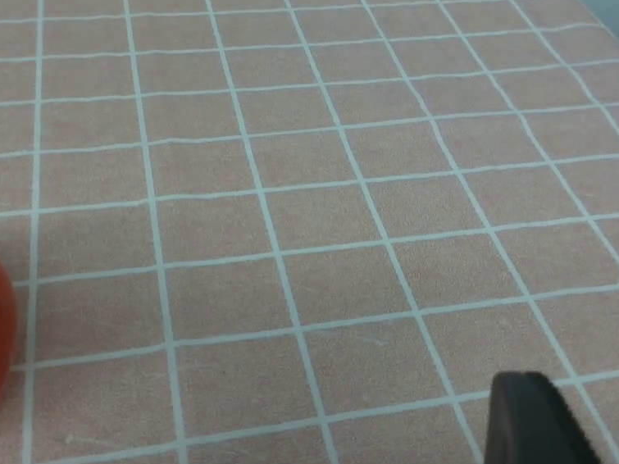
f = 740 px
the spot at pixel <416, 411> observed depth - 10 in
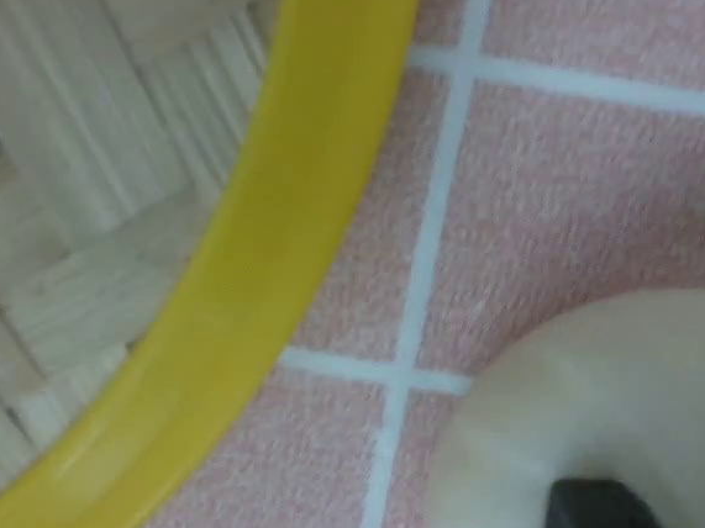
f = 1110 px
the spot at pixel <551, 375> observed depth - 5 in
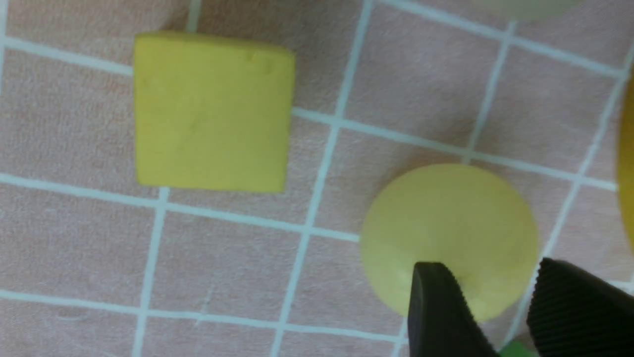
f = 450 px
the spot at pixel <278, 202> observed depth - 6 in
